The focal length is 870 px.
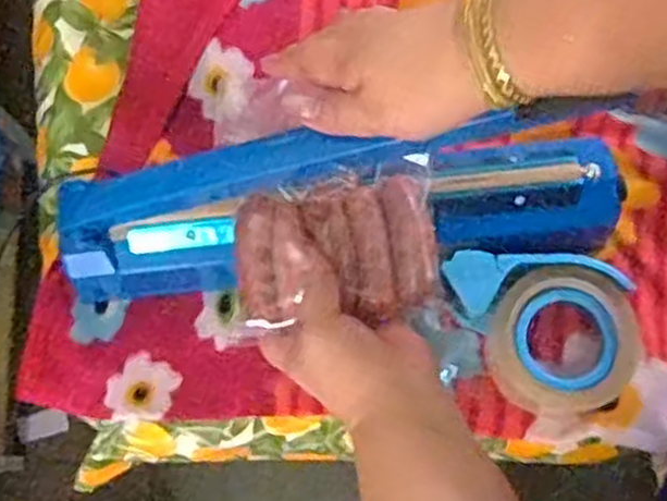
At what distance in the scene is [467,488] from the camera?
1.440ft

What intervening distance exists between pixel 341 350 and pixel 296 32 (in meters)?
0.257

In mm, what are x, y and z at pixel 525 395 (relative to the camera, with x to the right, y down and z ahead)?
(133, 101, 601)

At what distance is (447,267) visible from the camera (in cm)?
60.4

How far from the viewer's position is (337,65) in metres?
0.468

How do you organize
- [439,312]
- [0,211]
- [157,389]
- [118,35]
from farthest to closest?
[0,211] → [118,35] → [157,389] → [439,312]

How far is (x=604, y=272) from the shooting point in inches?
23.62

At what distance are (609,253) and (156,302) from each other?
0.347m

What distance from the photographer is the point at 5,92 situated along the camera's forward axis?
1.143 metres

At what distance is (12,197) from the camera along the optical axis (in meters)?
1.084

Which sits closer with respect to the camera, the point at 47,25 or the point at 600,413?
the point at 600,413

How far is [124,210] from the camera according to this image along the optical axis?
567 millimetres

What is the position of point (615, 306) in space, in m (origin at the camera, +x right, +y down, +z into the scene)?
(0.198, 0.039, 0.605)

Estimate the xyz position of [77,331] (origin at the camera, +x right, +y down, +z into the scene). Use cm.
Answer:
(-18.7, 5.9, 64.1)

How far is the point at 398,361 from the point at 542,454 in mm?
208

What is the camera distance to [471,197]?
58.9 centimetres

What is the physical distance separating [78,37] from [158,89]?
106 mm

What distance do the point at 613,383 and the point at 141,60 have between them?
0.413 meters

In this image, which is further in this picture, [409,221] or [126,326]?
[126,326]

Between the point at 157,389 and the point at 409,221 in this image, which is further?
the point at 157,389

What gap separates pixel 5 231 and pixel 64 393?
0.509 meters

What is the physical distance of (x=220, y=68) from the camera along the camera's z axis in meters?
0.650

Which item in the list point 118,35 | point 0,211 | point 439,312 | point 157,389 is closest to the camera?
point 439,312
